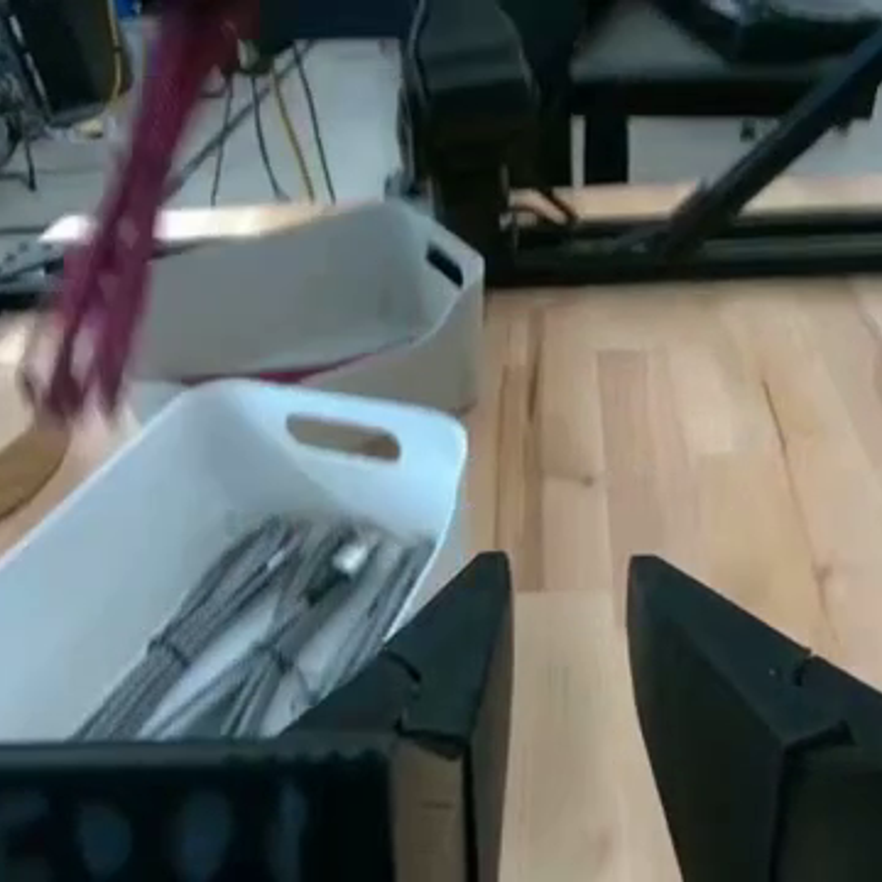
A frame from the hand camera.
**Across and up/down, how far is the white bin seen at column 8, row 672 from where the TCP is pointing?
A: left 7.3 inches, up 4.5 inches B: right 7.3 inches, down 4.5 inches C: left 7.3 inches, down 4.5 inches D: right 7.3 inches, up 4.5 inches**
C

**Depth estimate for the white bin seen at column 8, row 672, please.
A: 6.2 inches B: 11.0 inches**
B

